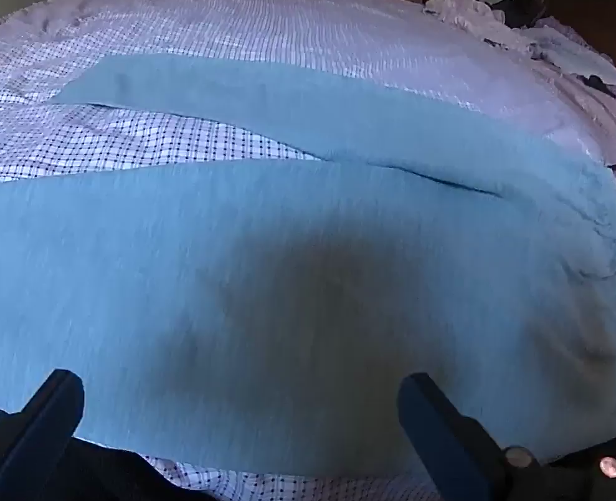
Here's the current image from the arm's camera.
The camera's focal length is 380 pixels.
Question: Which is further off, pixel (561, 280) or pixel (545, 156)?
Answer: pixel (545, 156)

Question: Is pixel (468, 9) or is pixel (79, 407) the farther one from the camera?
Answer: pixel (468, 9)

Question: If you measured straight from pixel (473, 9) to pixel (79, 407) with a ruler, what would you get?
Answer: 165.0 centimeters

Question: Range to pixel (440, 73)?
Answer: 48.3 centimeters

Question: So how far away from us is pixel (438, 81) in this picture?
Answer: 45.3 centimeters

